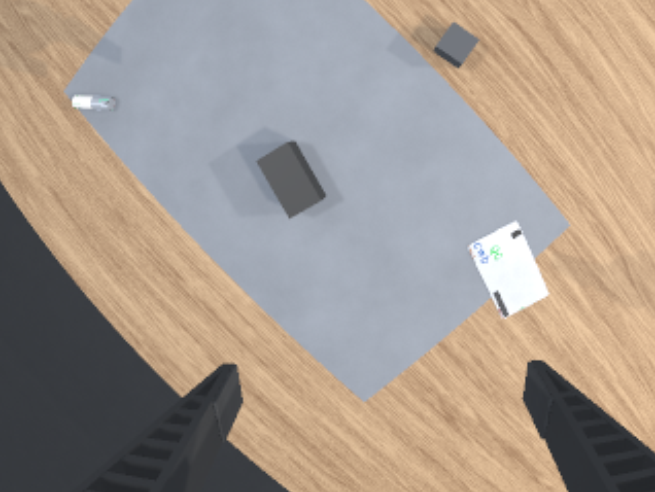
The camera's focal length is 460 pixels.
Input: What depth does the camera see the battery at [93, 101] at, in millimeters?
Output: about 425 mm
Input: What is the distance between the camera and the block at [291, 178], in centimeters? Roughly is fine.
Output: about 40 cm
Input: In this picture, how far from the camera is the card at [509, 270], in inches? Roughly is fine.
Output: about 17 in
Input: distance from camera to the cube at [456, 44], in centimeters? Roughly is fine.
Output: about 36 cm
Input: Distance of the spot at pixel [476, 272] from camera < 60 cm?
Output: yes
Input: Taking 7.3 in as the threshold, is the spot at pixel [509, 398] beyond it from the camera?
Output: yes
